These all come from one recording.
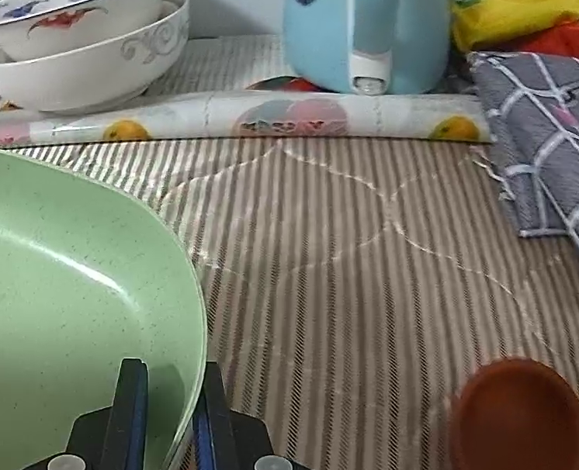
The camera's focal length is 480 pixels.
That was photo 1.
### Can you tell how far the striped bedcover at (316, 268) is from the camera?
About 10.7 in

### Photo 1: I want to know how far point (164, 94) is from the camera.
About 15.8 in

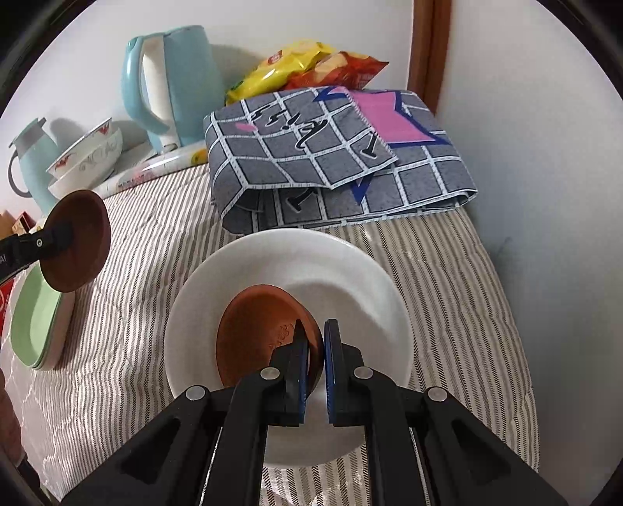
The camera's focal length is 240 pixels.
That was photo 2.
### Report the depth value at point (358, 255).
About 4.9 in

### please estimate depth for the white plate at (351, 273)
About 5.1 in

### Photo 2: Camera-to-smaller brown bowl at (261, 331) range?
About 4.7 in

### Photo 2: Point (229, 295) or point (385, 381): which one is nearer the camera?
Point (385, 381)

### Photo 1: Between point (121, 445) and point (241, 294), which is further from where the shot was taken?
Point (241, 294)

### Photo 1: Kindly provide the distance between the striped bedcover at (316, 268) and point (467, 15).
About 10.8 in

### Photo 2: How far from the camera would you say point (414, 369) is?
About 5.7 in

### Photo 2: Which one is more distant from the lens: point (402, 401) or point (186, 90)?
Point (186, 90)

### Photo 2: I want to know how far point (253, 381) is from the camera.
About 2.9 in

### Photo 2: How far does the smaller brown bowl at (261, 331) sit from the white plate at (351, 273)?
About 2.3 in

